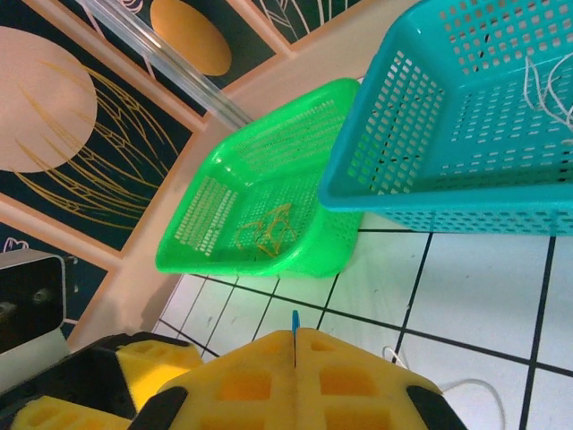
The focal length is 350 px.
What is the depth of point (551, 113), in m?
0.31
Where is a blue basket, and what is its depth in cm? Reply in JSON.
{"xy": [442, 150], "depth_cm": 38.2}
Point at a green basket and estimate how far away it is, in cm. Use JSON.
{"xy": [249, 217], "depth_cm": 62.1}
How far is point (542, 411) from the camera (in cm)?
21.9
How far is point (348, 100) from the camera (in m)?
0.43
